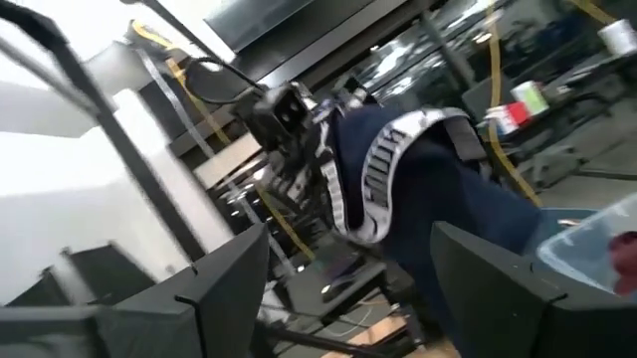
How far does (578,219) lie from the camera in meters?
0.595

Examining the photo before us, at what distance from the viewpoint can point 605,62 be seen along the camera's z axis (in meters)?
2.181

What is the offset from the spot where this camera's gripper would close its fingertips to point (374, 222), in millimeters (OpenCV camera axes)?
(33, 19, 170)

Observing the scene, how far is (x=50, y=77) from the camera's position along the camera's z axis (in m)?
0.630

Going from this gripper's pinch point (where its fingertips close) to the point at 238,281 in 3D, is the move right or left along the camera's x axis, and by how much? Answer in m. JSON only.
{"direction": "left", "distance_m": 0.031}

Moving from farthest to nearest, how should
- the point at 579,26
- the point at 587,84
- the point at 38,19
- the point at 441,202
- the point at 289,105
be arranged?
the point at 579,26 → the point at 587,84 → the point at 38,19 → the point at 289,105 → the point at 441,202

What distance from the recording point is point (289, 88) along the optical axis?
0.375m

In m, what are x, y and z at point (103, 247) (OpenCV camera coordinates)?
(-2.041, 0.632, 2.930)

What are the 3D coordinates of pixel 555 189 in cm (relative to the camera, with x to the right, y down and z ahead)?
(205.3, 9.7, 283.2)

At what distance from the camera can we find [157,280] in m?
3.062

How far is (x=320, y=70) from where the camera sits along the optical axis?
360.5 centimetres

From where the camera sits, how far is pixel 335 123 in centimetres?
31.6

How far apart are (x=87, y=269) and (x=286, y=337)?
8.207 ft

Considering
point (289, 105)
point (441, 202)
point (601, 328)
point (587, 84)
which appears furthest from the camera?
point (587, 84)

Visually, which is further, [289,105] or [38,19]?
[38,19]

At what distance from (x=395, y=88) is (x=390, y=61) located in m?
0.305

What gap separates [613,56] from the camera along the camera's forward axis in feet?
7.340

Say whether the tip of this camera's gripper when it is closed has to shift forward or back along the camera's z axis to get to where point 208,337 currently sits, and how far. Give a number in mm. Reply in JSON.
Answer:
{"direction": "back", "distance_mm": 48}

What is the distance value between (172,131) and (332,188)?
397.6 centimetres

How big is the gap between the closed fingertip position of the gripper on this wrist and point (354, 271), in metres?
1.107

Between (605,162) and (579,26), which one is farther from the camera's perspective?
(579,26)

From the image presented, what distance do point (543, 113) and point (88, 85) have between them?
247.3cm

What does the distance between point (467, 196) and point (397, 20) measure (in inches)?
147.85

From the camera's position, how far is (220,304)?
0.066 metres

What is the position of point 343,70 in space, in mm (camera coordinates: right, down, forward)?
(218, -1238, 3671)

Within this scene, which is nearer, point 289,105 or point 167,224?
point 289,105

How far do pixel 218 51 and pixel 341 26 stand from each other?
71.08 inches
